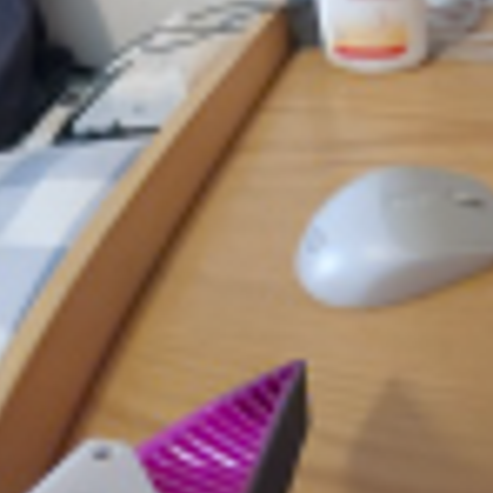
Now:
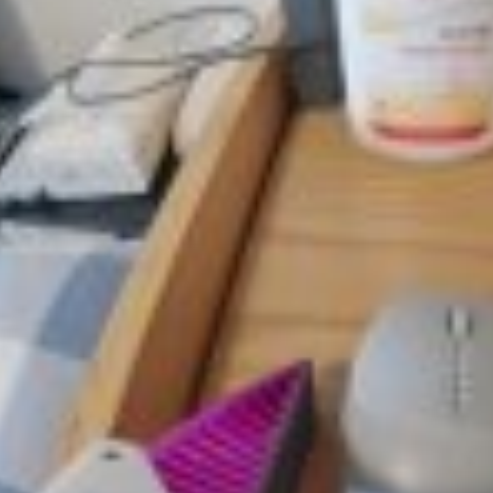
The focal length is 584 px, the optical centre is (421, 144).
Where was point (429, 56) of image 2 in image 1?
[363, 0]
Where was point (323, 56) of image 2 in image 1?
[310, 10]
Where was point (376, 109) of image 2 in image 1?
[337, 38]
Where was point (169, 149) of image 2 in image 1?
hidden
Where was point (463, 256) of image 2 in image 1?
[379, 117]
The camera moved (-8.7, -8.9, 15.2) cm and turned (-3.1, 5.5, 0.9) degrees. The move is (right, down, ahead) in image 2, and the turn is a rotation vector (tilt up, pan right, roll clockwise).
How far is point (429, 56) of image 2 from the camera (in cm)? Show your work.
In image 1: (363, 0)
Lens distortion: small
Without the rotation = (363, 0) rotated by (3.1, -5.5, -0.9) degrees = (302, -35)
Parallax in x = 302 - 429 = -127 px
Pixels from centre = 302 - 421 = -119 px
Depth = (focal length * move right - pixels from centre * move ahead) / parallax = (584 * (-8.7) - (-119) * 15.2) / (-127) = (-5080.8 - (-1808.8)) / (-127) = -3272 / (-127) = 25.8 cm
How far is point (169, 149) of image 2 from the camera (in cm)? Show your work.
In image 1: hidden, so can't triangulate
Depth ~ 43.9 cm
